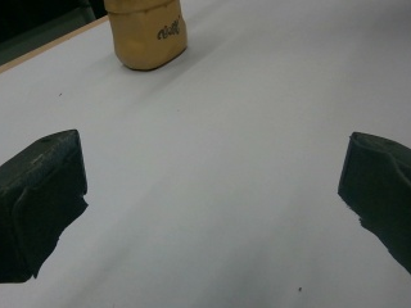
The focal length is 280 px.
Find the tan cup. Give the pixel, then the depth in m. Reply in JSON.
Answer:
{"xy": [147, 32], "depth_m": 0.275}

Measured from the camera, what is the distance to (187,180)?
0.598ft

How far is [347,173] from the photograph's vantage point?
90 millimetres

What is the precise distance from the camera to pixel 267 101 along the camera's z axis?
0.766ft

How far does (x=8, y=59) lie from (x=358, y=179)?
183.2cm

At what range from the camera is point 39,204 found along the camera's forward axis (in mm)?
70

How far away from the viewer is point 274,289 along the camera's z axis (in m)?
0.13

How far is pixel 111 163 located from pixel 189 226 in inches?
3.30

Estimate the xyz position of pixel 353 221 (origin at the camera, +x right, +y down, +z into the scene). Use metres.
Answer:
(0.077, 0.035, 0.147)

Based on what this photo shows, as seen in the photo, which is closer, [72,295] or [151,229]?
[72,295]

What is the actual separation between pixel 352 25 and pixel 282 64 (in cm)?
11.7

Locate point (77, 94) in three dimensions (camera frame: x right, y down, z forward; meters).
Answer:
(-0.136, -0.063, 0.289)

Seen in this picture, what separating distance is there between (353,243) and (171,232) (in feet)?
0.30

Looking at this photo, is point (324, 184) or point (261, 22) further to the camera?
point (261, 22)

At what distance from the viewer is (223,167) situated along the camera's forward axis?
0.19 meters

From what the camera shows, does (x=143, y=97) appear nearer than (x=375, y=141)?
No

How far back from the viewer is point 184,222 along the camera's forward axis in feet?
0.52

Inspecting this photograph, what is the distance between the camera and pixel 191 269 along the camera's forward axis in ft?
0.46
